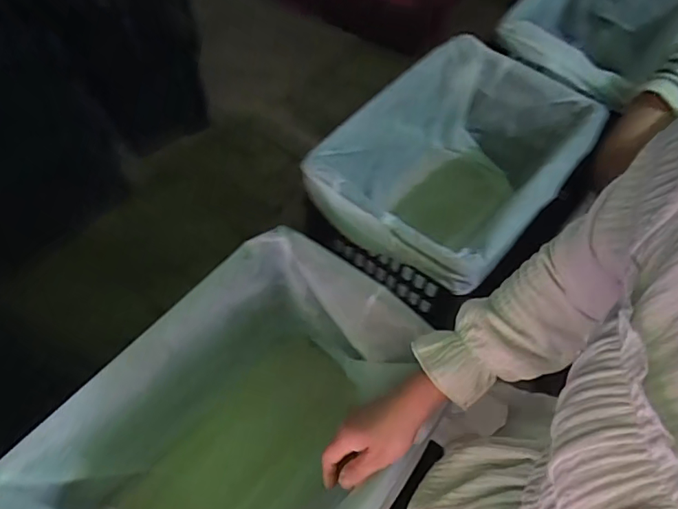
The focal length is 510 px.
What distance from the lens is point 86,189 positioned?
161.6 centimetres

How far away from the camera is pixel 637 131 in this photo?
81.5 cm

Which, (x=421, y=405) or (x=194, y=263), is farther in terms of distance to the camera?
(x=194, y=263)

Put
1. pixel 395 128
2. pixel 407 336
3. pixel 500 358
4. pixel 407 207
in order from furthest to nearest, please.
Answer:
pixel 407 207 > pixel 395 128 > pixel 407 336 > pixel 500 358

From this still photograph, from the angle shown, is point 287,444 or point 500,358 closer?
point 500,358

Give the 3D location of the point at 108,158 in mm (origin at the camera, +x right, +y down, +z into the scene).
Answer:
(-737, -307, 1622)

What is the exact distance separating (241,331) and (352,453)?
0.28 m

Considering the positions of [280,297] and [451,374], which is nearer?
[451,374]

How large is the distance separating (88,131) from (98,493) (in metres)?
1.17

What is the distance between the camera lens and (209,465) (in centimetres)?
72.0

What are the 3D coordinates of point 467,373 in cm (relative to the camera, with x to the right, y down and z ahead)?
(12.1, 11.2, 47.4)

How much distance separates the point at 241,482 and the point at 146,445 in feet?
0.49

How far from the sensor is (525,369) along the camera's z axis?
0.47m

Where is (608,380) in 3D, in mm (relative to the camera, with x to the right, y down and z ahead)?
(134, 63, 253)

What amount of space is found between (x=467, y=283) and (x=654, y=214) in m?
0.43

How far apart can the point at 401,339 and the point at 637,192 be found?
365 millimetres

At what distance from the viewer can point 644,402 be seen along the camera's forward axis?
0.742 ft

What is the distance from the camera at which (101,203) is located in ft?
5.42

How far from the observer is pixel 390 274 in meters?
0.80

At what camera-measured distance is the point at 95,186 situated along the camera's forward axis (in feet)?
5.36

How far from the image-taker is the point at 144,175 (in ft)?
5.59

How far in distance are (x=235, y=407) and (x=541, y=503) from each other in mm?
502

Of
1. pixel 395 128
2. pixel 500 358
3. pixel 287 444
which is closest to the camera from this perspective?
pixel 500 358
